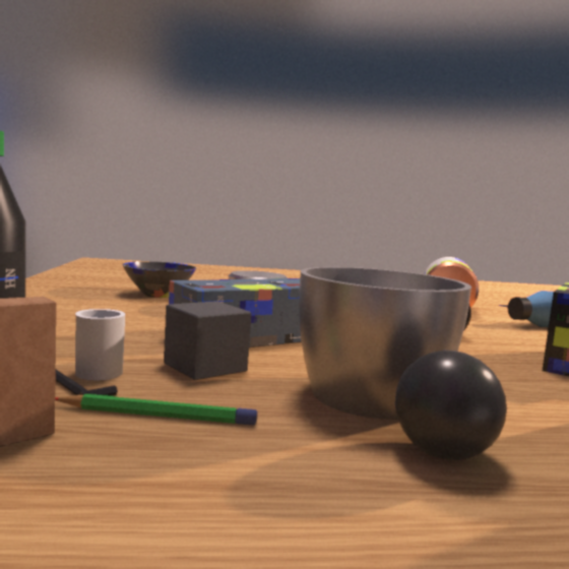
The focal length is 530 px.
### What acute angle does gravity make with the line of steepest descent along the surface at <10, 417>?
0 deg.

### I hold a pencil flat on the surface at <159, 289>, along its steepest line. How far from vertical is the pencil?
42 deg.

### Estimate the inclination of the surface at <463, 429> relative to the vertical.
4 deg.

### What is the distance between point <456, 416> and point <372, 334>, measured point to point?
2.9 inches.

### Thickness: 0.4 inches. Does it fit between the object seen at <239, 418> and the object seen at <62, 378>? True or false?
False.

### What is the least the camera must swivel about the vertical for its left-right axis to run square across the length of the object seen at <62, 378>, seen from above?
45 deg.

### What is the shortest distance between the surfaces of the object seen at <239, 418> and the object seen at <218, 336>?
2.5 inches.

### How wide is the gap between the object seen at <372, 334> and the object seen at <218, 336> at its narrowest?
1.7 inches.

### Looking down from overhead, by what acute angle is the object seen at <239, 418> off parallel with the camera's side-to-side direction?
3 deg.

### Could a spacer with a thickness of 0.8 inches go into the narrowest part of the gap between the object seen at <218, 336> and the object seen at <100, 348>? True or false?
True.

